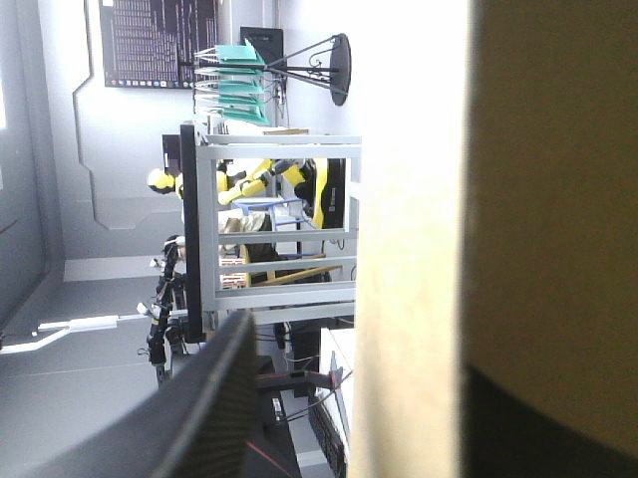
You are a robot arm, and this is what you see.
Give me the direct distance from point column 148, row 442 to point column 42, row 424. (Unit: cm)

approximately 371.6cm

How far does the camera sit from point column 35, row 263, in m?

approximately 4.763m

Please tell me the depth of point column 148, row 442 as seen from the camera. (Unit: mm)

approximately 67mm

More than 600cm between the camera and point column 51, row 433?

no

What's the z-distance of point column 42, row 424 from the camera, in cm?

approximately 311.7cm

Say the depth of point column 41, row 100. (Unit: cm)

approximately 462.1cm

